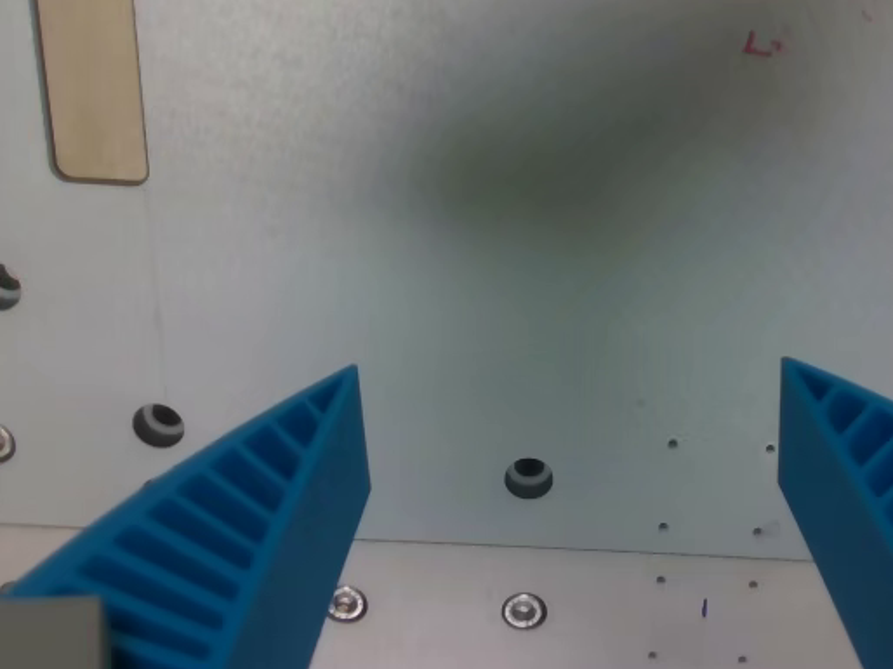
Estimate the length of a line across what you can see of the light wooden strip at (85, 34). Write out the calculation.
True size ≈ 2.3 cm
Opposite edges: (39, 39), (135, 30)
Apparent size = √((135 - 39)² + (39 - 30)²) = 96 px
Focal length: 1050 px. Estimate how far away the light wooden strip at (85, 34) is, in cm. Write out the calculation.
Distance from the camera = focal length · true size / apparent size = 1050 · 2.3 / 96 = 25.2 cm
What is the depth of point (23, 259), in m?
0.283
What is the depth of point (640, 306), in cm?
29.2
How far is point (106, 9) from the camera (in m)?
0.256
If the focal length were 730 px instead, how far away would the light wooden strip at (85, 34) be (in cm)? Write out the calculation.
Distance from the camera = focal length · true size / apparent size = 730 · 2.3 / 96 = 17.5 cm
